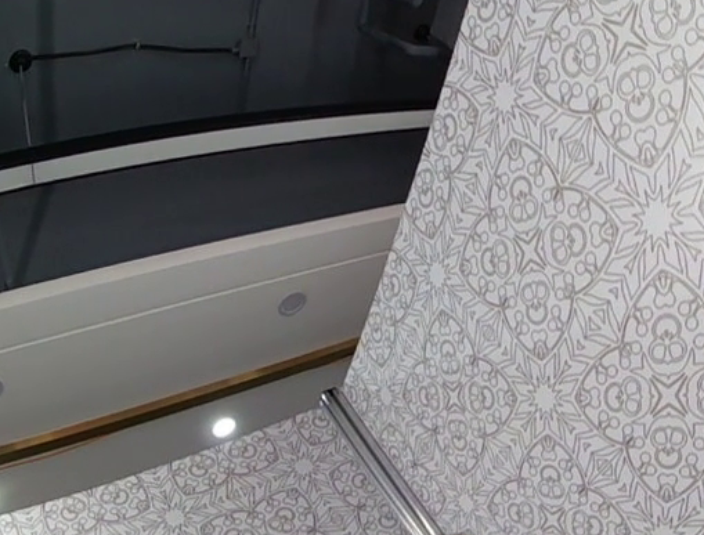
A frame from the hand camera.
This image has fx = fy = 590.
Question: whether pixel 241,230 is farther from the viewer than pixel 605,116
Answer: yes

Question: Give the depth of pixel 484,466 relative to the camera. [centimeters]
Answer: 71.1 centimetres.

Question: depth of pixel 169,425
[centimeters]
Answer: That's 250.2 centimetres.

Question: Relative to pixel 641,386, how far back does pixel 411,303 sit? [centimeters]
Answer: It's 29.4 centimetres deeper.

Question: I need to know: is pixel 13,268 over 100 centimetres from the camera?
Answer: yes

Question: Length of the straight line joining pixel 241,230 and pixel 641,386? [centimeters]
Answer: Around 218.8 centimetres.

